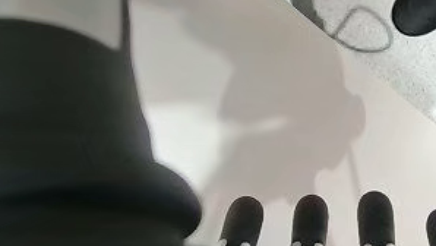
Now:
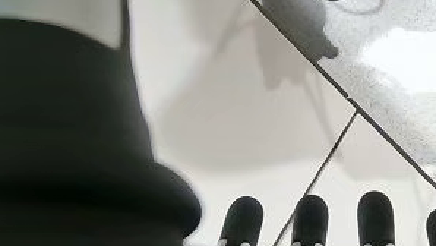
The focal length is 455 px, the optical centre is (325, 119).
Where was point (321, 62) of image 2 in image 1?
[410, 98]
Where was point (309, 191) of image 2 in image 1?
out of view
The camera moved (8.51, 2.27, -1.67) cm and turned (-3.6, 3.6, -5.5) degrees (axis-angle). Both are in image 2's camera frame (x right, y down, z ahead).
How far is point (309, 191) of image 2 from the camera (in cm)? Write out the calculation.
Same point in image 1: out of view, so can't triangulate
Depth: about 35.5 cm
